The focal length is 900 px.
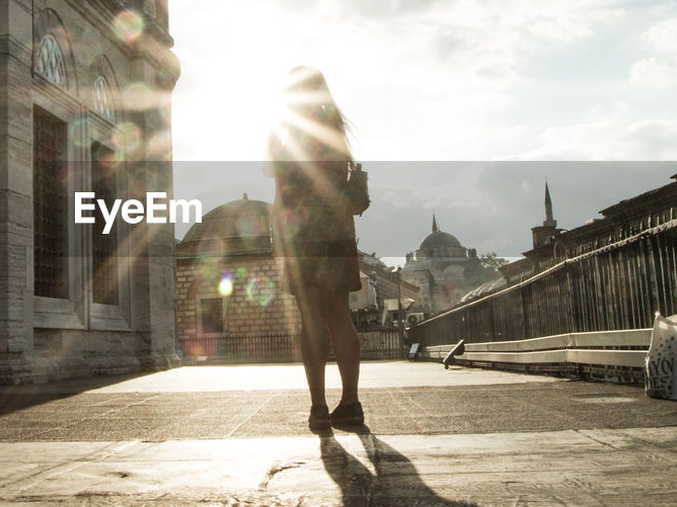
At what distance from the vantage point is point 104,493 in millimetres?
2567

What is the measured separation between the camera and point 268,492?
8.47 ft

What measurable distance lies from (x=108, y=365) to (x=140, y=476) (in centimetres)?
1251

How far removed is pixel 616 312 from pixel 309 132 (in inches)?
163

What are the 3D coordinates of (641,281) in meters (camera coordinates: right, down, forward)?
(2.27, 0.21, 7.15)

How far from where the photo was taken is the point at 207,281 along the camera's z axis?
41.2 meters

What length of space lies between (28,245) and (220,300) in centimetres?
2968

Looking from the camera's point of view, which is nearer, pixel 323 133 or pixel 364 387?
pixel 323 133

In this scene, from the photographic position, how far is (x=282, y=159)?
451cm

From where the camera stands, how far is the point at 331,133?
4531 millimetres

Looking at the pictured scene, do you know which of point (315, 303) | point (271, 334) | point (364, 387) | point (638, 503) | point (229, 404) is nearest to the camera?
point (638, 503)

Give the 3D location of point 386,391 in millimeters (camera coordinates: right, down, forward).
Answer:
(380, 1124, 7546)

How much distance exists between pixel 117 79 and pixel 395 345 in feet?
84.7

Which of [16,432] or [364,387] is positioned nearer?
[16,432]

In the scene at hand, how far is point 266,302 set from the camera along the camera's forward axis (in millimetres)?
40891

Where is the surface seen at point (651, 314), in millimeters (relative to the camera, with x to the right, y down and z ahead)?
(2274, 437, 6956)

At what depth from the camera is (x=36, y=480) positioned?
9.22 ft

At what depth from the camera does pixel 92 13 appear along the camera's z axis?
15202 mm

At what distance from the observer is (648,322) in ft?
23.0

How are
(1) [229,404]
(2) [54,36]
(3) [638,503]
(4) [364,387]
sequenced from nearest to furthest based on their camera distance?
(3) [638,503]
(1) [229,404]
(4) [364,387]
(2) [54,36]

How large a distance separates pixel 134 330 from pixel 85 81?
466cm

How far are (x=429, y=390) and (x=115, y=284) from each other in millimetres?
9941
